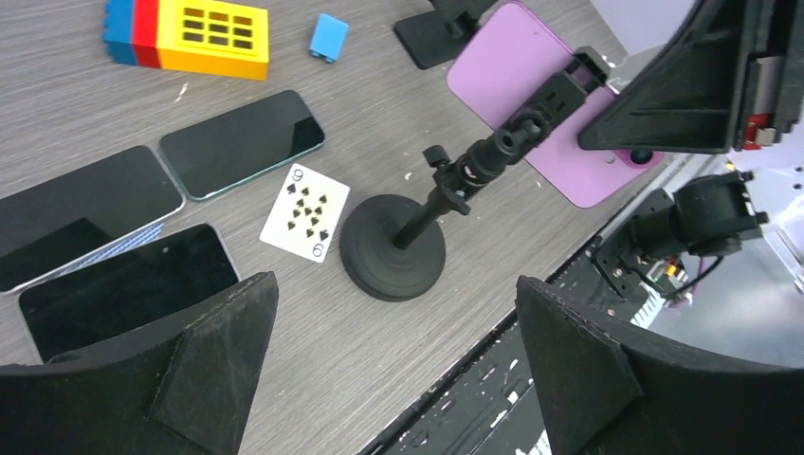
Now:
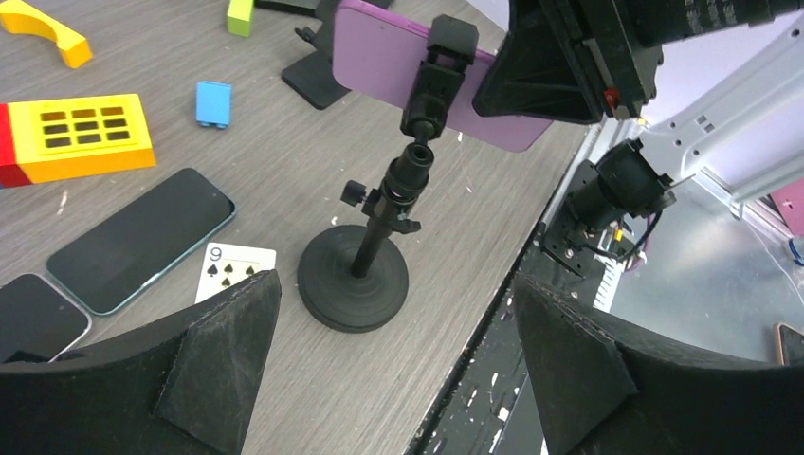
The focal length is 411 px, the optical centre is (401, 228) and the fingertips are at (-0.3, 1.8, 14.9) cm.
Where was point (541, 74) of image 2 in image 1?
[686, 96]
